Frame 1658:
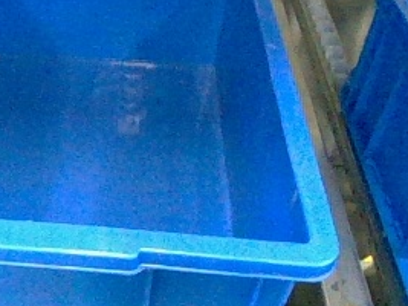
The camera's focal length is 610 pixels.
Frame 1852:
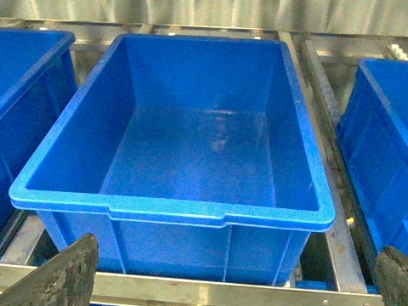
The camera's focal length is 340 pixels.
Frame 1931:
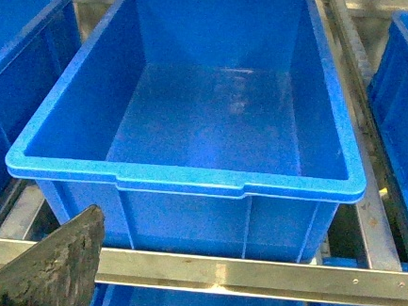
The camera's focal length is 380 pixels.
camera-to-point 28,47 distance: 0.581 m
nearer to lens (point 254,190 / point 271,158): point 254,190
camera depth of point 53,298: 0.079 m
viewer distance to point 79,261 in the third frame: 0.087 m
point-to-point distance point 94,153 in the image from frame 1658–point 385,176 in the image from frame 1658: 0.296 m
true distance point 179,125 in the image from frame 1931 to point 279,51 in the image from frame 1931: 0.270 m
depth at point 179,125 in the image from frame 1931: 0.665 m
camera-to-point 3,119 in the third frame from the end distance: 0.684 m
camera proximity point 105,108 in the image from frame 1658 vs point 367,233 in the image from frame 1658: point 367,233 in the image from frame 1658
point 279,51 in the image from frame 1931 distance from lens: 0.756 m
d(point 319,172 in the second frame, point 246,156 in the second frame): 0.294 m
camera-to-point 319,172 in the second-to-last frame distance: 0.389 m
